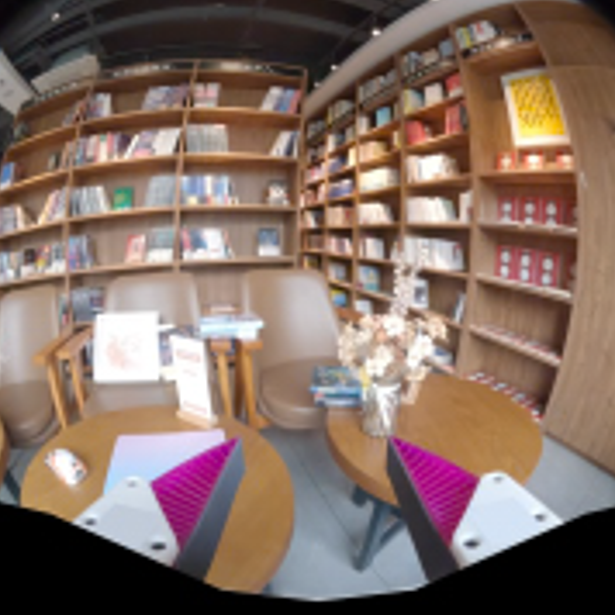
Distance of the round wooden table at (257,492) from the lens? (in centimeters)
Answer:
45.2 cm
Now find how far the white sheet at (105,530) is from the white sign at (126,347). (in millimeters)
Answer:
1178 mm
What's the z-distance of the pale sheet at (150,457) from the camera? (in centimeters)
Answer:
49.6 cm
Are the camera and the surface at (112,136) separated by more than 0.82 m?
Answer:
yes
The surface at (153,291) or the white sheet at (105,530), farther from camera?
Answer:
the surface at (153,291)
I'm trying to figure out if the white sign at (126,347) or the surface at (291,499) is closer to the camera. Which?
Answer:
the surface at (291,499)
